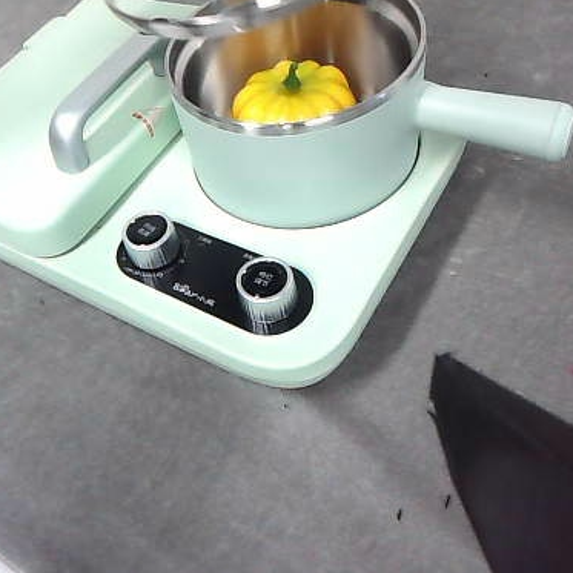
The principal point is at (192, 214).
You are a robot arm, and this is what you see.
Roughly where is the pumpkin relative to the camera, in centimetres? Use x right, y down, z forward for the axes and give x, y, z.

6.4, -7.8, 44.6

